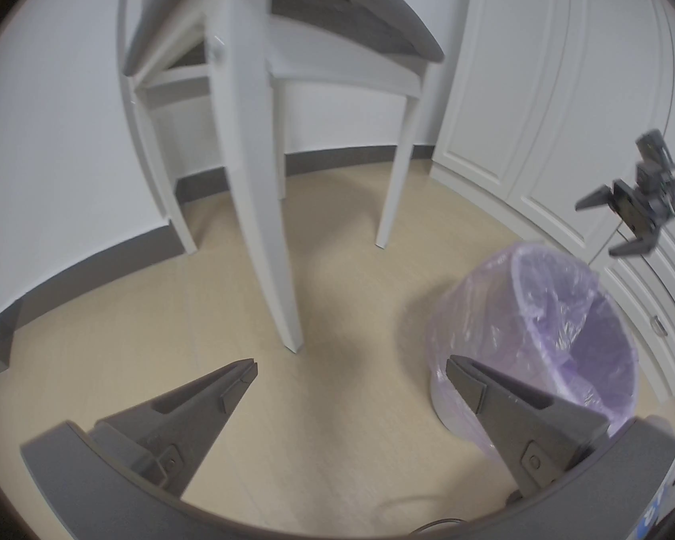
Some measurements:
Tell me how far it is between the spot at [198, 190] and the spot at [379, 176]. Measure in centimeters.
72.8

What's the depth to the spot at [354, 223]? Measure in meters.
0.590

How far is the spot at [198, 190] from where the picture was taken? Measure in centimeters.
60.9

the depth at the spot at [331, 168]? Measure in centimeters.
84.9

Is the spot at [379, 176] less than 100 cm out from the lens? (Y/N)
Y

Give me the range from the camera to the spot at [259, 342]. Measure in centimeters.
33.8

